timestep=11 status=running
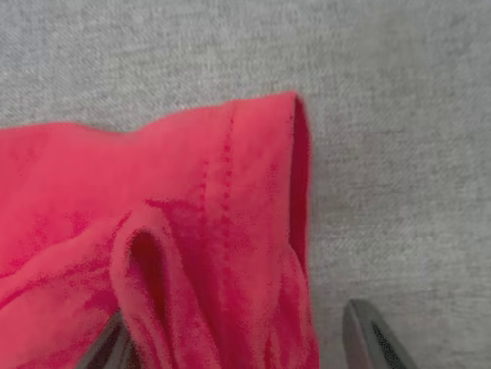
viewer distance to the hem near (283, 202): 103 millimeters.
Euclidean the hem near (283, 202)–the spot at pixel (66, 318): 54 millimeters.
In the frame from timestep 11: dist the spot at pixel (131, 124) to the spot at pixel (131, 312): 55 millimeters.
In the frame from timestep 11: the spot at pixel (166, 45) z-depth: 133 millimeters.
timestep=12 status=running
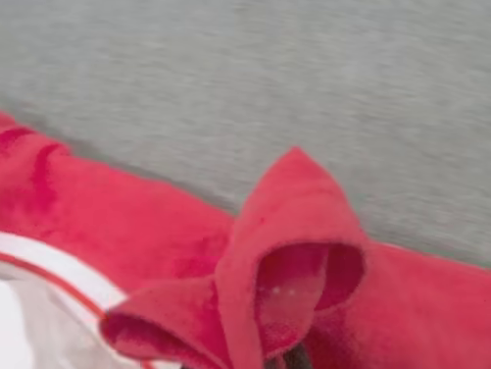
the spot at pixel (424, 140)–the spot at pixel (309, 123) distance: 50 millimeters.
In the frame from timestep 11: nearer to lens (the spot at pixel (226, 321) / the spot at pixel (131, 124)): The spot at pixel (226, 321).
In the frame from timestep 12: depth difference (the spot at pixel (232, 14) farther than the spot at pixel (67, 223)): 43 millimeters.
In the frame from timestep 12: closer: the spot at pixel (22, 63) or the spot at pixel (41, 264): The spot at pixel (41, 264).
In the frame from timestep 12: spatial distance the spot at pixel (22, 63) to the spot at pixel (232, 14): 108 millimeters.
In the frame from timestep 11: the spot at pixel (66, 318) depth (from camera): 103 millimeters.
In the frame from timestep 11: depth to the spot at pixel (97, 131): 121 millimeters.
